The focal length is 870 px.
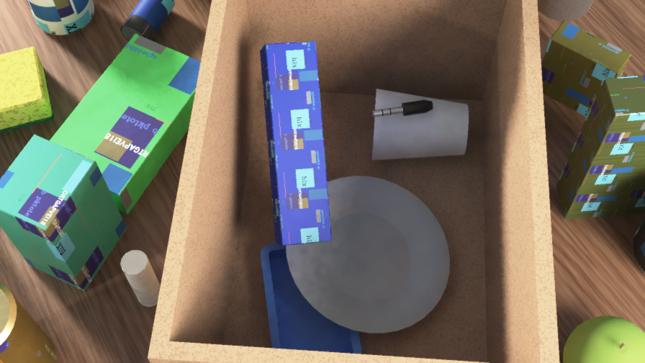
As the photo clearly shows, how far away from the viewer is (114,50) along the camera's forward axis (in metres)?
0.957

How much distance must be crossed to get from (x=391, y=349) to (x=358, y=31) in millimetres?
299

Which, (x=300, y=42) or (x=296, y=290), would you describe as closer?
(x=300, y=42)

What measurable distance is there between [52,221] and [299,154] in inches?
8.27

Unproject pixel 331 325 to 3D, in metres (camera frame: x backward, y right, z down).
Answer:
(-0.789, 0.008, 0.130)

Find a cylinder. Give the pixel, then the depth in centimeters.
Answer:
[141,277], 75.2 centimeters

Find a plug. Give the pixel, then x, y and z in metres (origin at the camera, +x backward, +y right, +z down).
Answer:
(406, 109), at (-0.814, 0.078, -0.068)

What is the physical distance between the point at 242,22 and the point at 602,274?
407 mm

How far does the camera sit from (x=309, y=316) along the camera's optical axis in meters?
0.794

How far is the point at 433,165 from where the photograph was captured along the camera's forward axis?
34.43 inches

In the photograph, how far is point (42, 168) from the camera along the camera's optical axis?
735mm

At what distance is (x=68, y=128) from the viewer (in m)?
0.860

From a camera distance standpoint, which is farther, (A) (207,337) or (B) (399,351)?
(B) (399,351)

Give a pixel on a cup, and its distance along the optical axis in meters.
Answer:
(419, 129), 0.826 meters

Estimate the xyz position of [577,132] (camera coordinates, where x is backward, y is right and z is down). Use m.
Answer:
(-0.895, 0.262, -0.050)

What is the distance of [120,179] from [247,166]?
12.6 cm

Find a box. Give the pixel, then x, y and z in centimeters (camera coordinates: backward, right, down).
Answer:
[59,212], at (-71.5, -21.6, 2.5)

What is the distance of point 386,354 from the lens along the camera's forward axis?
0.778 metres

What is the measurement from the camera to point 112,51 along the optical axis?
0.956m

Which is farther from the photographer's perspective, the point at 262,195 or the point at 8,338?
the point at 262,195

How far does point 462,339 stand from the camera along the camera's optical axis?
0.784 meters
